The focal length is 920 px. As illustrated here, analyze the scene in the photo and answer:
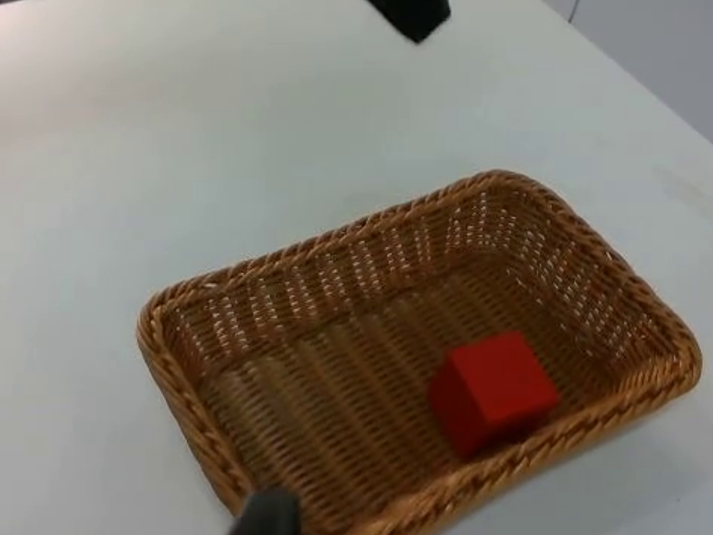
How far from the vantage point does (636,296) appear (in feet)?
1.871

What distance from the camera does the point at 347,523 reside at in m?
0.497

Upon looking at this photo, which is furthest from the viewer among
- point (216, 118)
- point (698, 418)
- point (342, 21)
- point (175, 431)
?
point (342, 21)

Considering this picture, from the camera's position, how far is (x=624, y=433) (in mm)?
579

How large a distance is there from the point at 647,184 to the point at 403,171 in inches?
7.74

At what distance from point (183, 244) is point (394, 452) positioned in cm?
21.0

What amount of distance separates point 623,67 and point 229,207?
0.409m

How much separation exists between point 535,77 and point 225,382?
43.0 centimetres

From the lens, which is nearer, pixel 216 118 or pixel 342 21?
pixel 216 118

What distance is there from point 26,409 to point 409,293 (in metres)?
0.254

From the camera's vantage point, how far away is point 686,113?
0.813 m

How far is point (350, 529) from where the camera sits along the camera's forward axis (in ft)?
1.618

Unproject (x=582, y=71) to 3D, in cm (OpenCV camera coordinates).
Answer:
(20.0, -17.4, 83.9)

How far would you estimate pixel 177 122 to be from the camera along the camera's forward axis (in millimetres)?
710

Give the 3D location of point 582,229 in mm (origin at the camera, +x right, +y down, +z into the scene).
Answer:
(145, -24, 601)

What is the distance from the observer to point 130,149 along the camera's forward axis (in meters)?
0.683

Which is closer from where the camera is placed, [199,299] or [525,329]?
[199,299]

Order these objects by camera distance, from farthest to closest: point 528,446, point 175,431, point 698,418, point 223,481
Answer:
1. point 698,418
2. point 175,431
3. point 528,446
4. point 223,481

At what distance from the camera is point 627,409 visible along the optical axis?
51.6 cm

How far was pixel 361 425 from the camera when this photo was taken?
0.541m

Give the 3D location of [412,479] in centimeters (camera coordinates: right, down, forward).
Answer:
(3.2, 12.1, 52.1)

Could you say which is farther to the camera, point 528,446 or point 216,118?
point 216,118

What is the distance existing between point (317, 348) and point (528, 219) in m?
0.170
